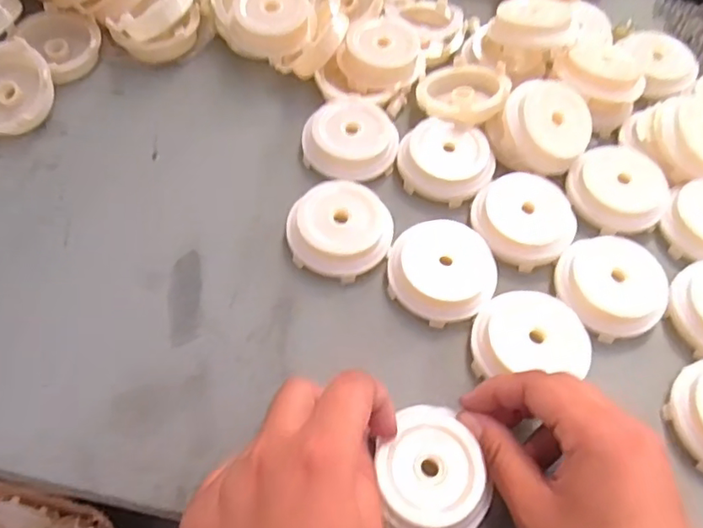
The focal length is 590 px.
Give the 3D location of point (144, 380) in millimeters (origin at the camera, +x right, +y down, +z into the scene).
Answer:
(-101, 57, 288)

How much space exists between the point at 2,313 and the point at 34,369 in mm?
38

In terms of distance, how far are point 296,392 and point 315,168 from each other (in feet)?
0.513

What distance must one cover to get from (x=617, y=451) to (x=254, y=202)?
0.225 metres

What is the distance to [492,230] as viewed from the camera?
0.329 m

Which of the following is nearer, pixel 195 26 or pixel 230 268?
pixel 230 268

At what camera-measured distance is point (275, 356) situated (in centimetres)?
29.8

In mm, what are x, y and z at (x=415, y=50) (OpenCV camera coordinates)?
(43, -142, 389)

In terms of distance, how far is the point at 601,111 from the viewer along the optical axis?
0.380 m

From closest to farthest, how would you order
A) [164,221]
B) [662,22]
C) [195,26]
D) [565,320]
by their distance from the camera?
[565,320]
[164,221]
[195,26]
[662,22]

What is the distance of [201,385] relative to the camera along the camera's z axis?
11.36 inches

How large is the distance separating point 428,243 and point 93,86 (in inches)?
9.57

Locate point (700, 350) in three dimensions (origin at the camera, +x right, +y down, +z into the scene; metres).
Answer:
(0.185, 0.046, 0.312)

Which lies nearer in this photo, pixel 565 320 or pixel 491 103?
pixel 565 320

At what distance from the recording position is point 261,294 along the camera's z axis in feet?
1.026

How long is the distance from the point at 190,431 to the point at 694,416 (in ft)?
0.788

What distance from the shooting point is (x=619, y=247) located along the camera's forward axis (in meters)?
0.327

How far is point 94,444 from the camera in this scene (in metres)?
0.270

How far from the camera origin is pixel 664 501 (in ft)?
0.710

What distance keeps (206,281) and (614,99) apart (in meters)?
0.278

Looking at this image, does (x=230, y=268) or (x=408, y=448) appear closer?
(x=408, y=448)

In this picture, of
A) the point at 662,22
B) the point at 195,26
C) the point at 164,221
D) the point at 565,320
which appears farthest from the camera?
the point at 662,22

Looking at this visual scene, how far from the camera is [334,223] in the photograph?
32.0cm
